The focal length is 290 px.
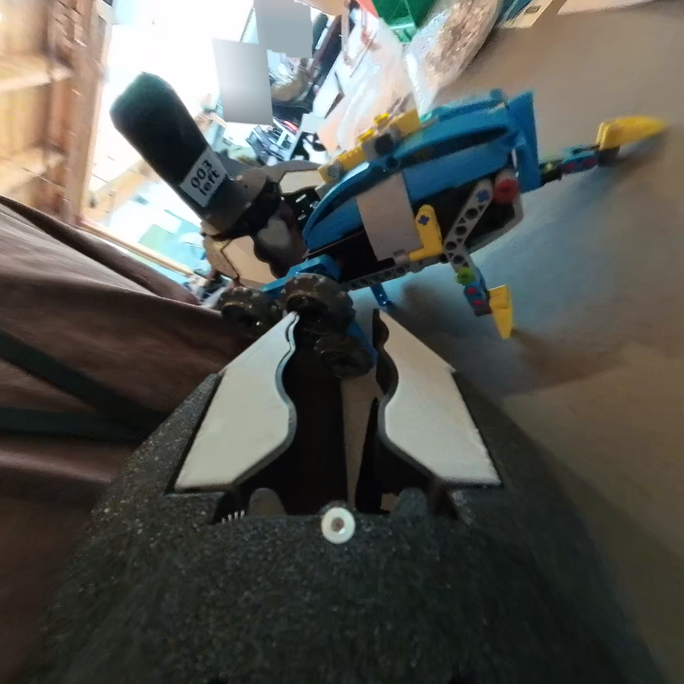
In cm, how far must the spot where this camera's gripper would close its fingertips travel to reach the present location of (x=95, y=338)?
22.2

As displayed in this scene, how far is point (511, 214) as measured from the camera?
12.2 centimetres

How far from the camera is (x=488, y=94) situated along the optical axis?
13.1 cm

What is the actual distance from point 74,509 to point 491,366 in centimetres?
25.3

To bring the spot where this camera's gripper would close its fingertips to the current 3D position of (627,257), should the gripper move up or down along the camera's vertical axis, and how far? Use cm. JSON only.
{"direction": "up", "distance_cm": 2.2}

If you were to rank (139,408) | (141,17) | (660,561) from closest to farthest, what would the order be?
(660,561), (139,408), (141,17)

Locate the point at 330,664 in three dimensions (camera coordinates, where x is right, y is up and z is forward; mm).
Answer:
(-2, -42, 38)

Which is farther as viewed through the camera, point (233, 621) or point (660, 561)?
point (660, 561)

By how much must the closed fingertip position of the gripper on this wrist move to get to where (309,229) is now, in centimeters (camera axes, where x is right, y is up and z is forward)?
(-1.7, 4.6, 0.4)

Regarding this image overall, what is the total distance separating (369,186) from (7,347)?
0.263 m

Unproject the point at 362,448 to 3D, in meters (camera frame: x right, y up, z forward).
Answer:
(0.015, -0.076, 0.206)

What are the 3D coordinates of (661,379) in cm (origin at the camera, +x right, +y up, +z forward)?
(11.3, -1.3, 10.2)

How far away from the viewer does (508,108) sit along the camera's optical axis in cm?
11.2

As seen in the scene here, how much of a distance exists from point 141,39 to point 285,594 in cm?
645.9

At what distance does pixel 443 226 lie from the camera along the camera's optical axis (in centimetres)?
13.1

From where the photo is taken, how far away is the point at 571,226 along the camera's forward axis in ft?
0.489

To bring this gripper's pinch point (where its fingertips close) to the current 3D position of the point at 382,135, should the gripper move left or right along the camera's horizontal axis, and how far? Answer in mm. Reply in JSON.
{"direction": "right", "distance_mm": 18}

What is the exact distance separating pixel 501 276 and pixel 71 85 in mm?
6133

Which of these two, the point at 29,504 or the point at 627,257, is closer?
the point at 627,257

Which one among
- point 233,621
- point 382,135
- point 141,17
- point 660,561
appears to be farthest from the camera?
point 141,17

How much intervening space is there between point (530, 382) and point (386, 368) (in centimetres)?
8.0

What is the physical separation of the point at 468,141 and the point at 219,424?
13.5cm

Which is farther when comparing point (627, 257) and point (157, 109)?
point (157, 109)

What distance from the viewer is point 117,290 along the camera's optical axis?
261 millimetres

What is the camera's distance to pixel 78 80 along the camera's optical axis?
3758 mm

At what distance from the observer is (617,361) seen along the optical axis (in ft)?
0.372

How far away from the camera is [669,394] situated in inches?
3.89
